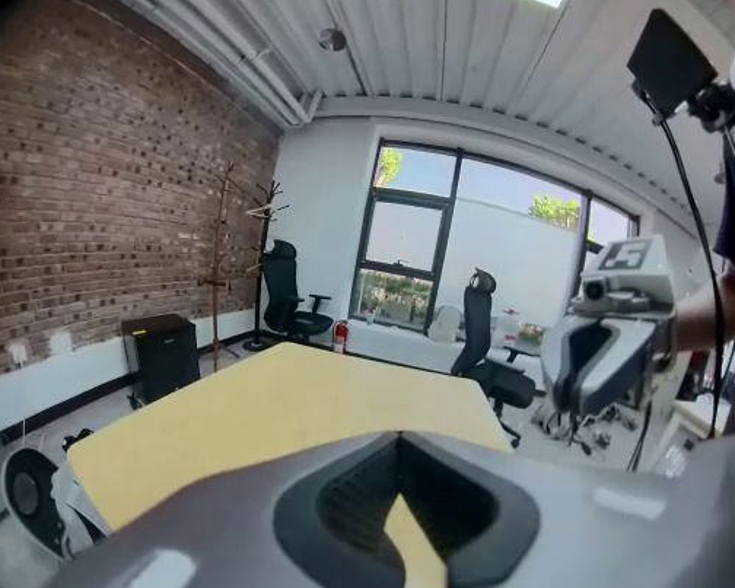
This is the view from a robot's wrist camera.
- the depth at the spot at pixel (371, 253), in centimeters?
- 249.9 centimeters
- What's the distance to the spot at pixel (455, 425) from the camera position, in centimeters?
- 33.6 centimeters
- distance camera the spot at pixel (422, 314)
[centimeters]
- 240.5 centimeters
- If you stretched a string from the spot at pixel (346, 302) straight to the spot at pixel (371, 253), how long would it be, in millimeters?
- 628 millimeters
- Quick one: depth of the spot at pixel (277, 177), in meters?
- 2.422 meters
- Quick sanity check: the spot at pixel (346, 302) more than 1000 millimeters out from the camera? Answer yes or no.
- Yes
